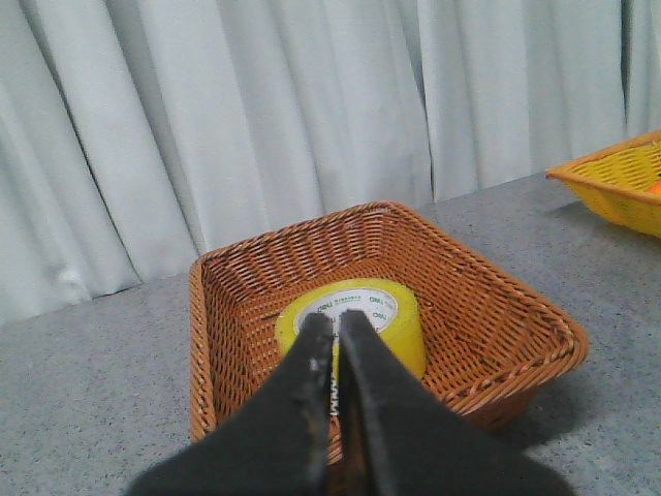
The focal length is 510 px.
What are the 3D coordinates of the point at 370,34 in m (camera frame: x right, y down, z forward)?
(0.048, -0.239, 0.634)

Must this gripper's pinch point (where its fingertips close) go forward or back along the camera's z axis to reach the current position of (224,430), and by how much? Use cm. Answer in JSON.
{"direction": "back", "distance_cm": 5.2}

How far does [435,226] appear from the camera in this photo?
49.4cm

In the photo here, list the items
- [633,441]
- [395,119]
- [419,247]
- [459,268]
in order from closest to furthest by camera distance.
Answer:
1. [633,441]
2. [459,268]
3. [419,247]
4. [395,119]

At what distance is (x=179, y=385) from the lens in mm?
453

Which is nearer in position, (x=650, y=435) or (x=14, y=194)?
(x=650, y=435)

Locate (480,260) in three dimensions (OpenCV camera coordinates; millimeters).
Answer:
(121, 27, 414)

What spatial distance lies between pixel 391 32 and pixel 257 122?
0.671 ft

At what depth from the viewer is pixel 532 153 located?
0.777m

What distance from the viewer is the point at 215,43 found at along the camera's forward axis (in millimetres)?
598

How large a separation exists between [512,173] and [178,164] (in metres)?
0.493

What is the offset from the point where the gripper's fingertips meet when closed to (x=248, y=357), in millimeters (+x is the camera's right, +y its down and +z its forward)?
(-73, 81, 334)

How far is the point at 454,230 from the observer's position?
2.113 ft

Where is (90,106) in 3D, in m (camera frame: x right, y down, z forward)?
(-0.275, -0.138, 0.587)

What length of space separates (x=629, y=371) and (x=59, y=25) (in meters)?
0.631

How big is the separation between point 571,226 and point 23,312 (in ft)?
2.236

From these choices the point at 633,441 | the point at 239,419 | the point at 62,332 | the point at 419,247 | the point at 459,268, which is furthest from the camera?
the point at 62,332

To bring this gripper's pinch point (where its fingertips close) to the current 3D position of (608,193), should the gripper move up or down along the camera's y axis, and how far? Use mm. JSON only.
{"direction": "up", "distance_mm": 67}

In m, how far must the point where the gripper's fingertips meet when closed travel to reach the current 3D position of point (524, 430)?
0.270

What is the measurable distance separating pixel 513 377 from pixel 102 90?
0.524 metres

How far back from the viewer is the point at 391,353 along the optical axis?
0.298 feet

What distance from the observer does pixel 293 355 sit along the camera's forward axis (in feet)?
0.291

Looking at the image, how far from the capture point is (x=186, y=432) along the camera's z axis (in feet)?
1.295

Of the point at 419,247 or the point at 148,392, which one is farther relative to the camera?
the point at 419,247

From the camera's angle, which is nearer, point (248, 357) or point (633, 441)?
point (633, 441)

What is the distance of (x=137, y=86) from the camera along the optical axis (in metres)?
0.610

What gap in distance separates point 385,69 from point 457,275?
329 mm
